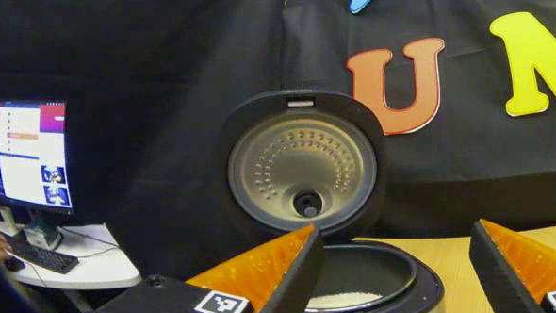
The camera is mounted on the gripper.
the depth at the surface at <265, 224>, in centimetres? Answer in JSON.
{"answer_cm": 41.1}
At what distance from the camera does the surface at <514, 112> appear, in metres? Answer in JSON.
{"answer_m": 0.512}
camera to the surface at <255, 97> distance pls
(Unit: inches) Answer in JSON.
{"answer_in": 13.2}
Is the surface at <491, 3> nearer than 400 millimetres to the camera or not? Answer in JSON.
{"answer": false}
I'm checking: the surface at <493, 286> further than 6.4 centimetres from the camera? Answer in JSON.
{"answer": true}
